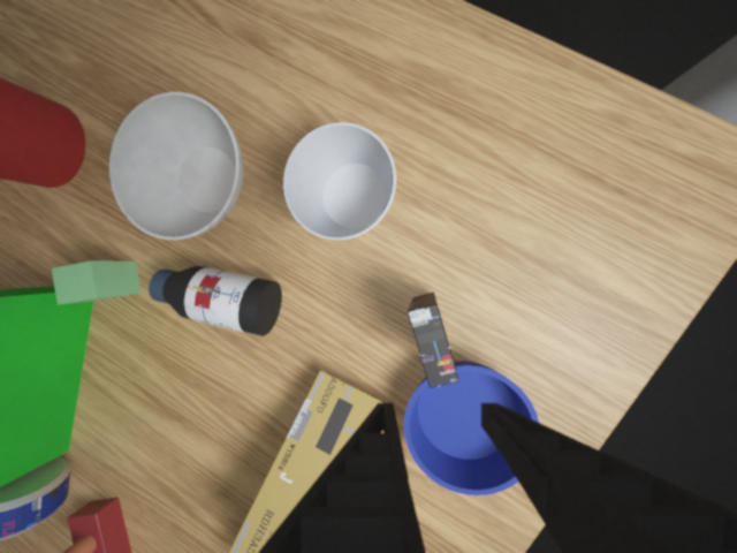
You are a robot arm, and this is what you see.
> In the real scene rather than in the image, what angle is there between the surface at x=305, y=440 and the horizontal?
22 degrees
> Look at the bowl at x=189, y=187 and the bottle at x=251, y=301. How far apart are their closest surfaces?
1.0 in
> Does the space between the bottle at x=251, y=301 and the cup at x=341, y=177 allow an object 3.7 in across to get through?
no
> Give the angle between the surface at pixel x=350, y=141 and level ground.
77 degrees
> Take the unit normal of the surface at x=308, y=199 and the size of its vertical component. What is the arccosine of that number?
77 degrees
